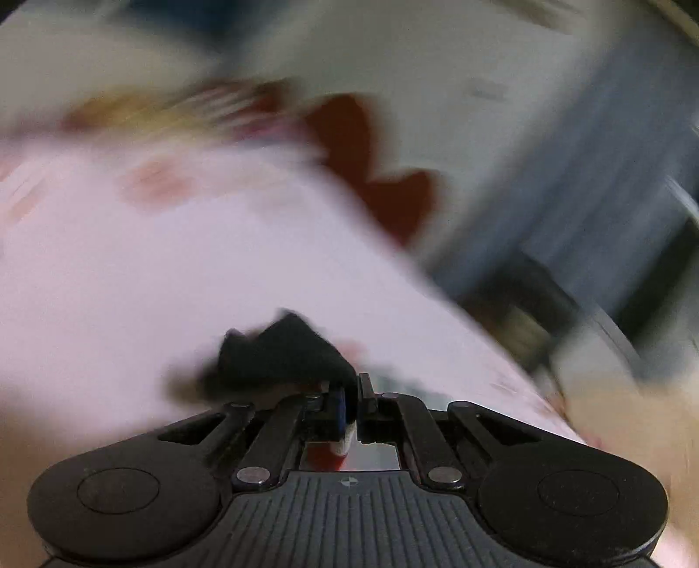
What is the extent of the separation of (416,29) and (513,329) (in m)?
1.632

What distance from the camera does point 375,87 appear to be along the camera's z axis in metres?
1.457

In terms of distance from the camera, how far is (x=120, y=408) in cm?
11.7

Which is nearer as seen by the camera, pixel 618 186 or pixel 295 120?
pixel 618 186

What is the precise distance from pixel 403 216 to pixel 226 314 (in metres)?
1.468

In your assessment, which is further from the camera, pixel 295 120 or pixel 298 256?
pixel 295 120

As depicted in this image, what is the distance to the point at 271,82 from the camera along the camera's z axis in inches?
63.49

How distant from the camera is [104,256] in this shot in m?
0.154

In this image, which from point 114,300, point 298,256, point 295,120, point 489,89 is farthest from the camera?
point 295,120

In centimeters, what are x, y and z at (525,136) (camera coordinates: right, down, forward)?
(84.5, -80.8, 127.3)

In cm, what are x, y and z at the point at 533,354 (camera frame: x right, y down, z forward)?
(80.1, 22.2, 127.3)

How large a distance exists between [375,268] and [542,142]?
4.535ft

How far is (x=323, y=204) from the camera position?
444 mm

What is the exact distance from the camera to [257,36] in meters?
1.271

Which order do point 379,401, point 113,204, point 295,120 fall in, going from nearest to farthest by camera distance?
point 379,401
point 113,204
point 295,120

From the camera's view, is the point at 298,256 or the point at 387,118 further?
the point at 387,118

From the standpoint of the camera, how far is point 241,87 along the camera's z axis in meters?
1.258

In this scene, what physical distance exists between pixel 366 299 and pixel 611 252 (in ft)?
4.844

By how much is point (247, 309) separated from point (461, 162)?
1.514 meters

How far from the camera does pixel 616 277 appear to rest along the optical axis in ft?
3.853

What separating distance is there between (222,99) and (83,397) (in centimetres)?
146.7

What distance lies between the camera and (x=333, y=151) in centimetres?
159.0

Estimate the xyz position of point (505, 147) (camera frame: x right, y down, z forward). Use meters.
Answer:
(0.742, -0.752, 1.327)
